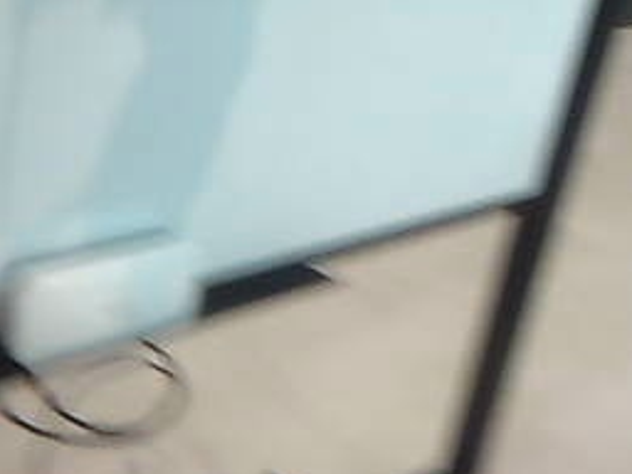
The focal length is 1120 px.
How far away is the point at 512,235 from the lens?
1.089 meters

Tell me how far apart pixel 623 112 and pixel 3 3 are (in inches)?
113.44

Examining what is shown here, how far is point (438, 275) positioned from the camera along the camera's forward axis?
2.246m

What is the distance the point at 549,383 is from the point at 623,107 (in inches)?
60.00

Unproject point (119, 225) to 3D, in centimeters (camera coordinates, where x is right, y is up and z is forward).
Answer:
(-12.5, 0.7, 71.8)

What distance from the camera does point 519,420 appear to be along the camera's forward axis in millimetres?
1893

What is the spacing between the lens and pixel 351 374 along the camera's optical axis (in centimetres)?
191.0

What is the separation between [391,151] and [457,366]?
117.6 cm

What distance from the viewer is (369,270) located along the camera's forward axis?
2.210 metres

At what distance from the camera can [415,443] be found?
1787 mm

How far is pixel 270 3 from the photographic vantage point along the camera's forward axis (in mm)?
709

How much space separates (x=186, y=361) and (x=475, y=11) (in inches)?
43.86

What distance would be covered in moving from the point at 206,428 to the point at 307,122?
3.332ft

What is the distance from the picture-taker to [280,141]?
77.8 cm

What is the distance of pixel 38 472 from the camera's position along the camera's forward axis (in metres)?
1.582

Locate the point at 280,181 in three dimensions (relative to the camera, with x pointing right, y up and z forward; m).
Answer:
(-0.026, 0.040, 0.798)

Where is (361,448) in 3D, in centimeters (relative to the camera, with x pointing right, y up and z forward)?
(7.0, -31.9, 175.2)

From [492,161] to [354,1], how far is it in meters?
0.267
